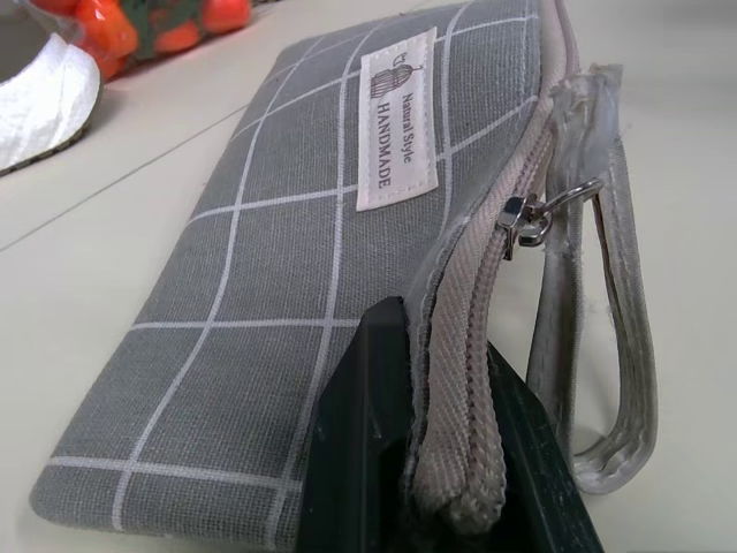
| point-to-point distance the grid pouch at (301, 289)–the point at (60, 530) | 7.3 centimeters |
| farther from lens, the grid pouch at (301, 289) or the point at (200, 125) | the point at (200, 125) |
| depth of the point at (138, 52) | 32.1 centimeters |
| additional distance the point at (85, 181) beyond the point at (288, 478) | 14.3 centimeters |
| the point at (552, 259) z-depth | 9.4 centimeters |
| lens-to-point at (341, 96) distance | 15.0 centimeters |
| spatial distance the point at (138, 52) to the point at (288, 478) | 34.4 centimeters |
